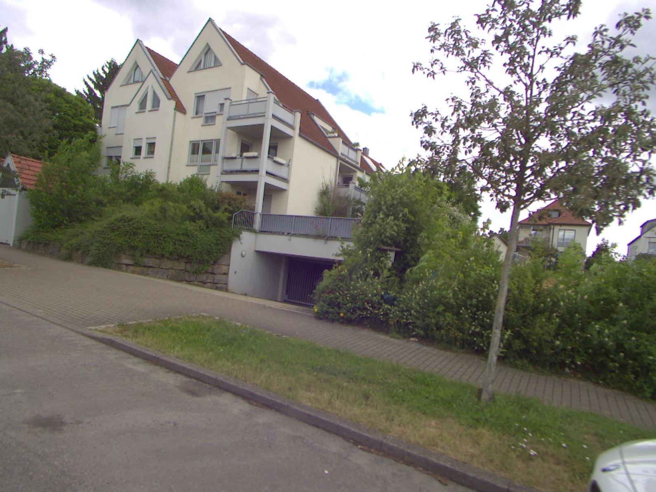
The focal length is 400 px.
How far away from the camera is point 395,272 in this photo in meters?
10.1

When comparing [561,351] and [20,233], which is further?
[20,233]

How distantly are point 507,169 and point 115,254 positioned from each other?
13.5 meters

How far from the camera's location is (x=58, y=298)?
8.20 metres

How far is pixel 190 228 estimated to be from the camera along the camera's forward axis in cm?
1621

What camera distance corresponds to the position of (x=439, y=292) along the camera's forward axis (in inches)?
300

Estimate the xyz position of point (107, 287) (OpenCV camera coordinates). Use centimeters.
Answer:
(-551, 100, 1005)

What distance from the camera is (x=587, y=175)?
3.34 m

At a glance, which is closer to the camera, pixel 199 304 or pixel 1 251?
pixel 199 304

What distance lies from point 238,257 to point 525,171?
1527 cm

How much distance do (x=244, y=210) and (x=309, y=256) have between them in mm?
3752

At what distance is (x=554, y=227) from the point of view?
5207 cm

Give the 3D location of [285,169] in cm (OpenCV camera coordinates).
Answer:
(-222, -381, 2114)

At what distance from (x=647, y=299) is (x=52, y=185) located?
19.4 m

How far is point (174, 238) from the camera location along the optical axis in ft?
51.4

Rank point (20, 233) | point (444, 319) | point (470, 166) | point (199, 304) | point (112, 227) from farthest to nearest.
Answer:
point (20, 233) > point (112, 227) > point (199, 304) > point (444, 319) > point (470, 166)

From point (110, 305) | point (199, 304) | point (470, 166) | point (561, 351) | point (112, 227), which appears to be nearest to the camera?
point (470, 166)

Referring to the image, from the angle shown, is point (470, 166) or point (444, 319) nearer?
point (470, 166)

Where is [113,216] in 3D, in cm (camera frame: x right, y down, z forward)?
(-836, -110, 1576)

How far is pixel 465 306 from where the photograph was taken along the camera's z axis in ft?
23.8

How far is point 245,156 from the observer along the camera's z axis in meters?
20.0

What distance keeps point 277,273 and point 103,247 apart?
863cm

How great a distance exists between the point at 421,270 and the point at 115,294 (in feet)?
22.7
